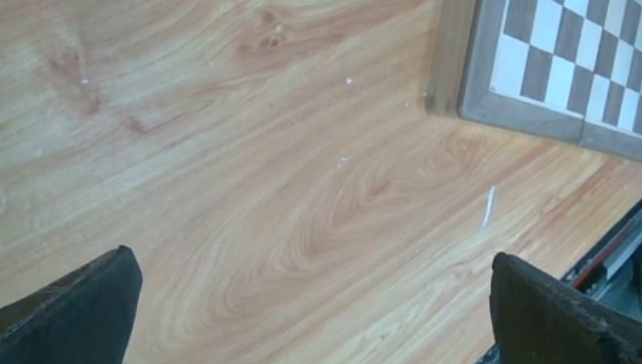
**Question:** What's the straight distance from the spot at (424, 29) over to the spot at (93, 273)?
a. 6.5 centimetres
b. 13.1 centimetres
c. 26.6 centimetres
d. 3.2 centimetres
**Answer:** c

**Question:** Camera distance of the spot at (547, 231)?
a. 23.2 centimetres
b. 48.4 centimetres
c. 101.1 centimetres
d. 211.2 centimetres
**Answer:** b

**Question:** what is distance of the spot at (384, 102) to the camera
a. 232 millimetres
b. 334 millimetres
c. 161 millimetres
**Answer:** b

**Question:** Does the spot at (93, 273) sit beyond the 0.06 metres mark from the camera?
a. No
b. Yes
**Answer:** b

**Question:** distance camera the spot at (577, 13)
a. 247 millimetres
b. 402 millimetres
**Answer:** b

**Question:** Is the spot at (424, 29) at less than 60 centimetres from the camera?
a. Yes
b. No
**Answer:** a

